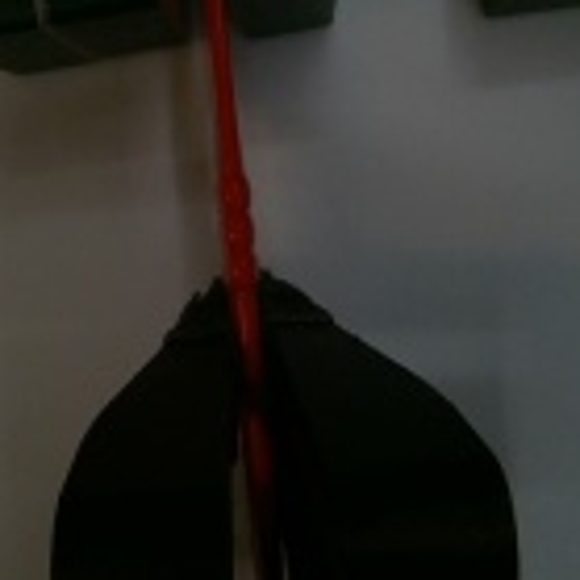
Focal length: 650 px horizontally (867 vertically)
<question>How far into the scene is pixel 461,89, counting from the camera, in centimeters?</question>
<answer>14.5 cm</answer>
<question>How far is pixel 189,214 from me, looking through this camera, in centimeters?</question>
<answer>14.8 cm</answer>
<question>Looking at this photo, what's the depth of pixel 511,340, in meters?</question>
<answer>0.151 m</answer>
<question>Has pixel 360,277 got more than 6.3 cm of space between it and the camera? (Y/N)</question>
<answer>Y</answer>
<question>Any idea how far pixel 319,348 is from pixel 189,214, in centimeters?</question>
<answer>5.6 cm</answer>
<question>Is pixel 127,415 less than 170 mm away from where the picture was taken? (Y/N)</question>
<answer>Y</answer>
